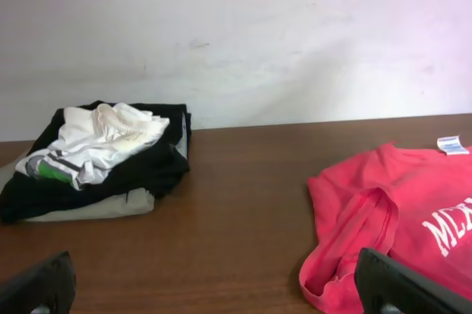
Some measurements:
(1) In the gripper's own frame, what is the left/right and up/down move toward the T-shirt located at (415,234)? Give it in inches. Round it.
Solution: 8 right, then 5 down
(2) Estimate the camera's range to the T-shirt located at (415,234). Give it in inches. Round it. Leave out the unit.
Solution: 12
